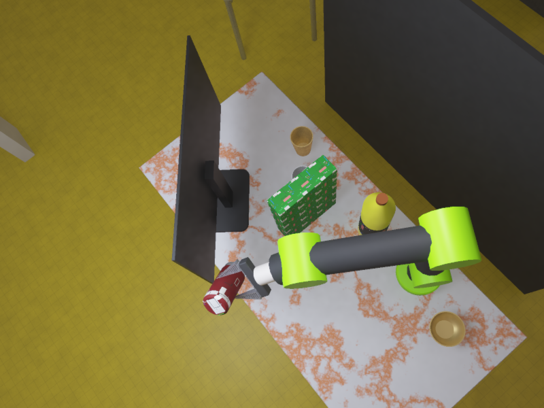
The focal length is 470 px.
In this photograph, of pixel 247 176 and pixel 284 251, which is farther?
pixel 247 176

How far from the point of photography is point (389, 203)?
4.002ft

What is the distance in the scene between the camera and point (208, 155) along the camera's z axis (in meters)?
1.356

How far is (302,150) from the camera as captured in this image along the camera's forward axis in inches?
60.02

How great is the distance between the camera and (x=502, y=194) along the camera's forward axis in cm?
154.8

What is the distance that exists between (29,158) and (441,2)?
210.0 centimetres

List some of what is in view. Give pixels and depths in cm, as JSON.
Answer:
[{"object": "jar", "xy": [223, 292], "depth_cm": 117.1}, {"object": "box", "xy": [304, 197], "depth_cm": 124.1}, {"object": "bowl", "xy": [447, 328], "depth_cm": 136.2}, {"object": "bottle", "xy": [376, 213], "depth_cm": 122.8}]

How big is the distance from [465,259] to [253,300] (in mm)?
716

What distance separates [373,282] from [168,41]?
180.7 cm

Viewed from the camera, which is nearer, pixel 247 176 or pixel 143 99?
pixel 247 176

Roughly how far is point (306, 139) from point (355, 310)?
0.580m

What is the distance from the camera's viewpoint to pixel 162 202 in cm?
225.0

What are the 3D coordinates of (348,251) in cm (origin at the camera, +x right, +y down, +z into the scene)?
(17.0, 10.5, 103.4)

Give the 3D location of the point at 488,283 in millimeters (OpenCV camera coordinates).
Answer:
(912, 336, 1961)

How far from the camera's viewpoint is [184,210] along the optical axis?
1.108 metres

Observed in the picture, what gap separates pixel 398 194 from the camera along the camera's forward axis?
2125mm

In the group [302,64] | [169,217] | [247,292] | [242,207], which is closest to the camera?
[247,292]

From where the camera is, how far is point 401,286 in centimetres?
140.9
